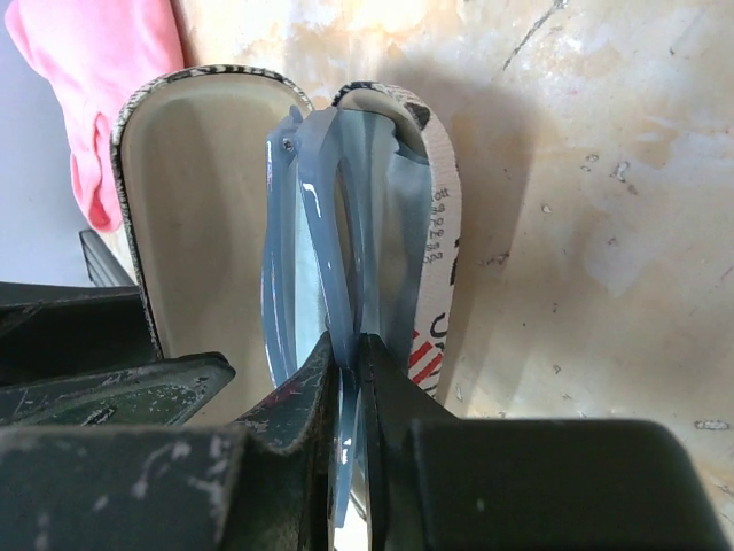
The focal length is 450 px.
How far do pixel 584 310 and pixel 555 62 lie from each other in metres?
0.06

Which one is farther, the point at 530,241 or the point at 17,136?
the point at 17,136

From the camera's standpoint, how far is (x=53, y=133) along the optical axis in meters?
0.52

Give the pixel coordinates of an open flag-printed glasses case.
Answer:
(196, 219)

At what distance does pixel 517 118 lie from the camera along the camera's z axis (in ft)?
0.36

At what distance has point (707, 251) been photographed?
0.290 ft

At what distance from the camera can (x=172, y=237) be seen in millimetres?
128

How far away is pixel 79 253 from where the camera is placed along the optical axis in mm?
610

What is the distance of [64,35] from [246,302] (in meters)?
0.26

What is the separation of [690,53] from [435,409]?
8.1 centimetres

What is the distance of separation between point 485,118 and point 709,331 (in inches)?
2.75

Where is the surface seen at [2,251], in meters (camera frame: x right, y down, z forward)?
(-0.448, -0.034, 0.547)

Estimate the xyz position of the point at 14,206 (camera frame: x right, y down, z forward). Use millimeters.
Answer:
(-420, -87, 529)

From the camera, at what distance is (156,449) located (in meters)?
0.03

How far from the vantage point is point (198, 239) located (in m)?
0.14

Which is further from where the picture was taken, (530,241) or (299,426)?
(530,241)

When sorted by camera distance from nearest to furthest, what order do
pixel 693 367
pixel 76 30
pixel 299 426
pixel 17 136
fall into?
pixel 299 426 < pixel 693 367 < pixel 76 30 < pixel 17 136

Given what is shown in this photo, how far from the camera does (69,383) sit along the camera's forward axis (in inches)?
4.96
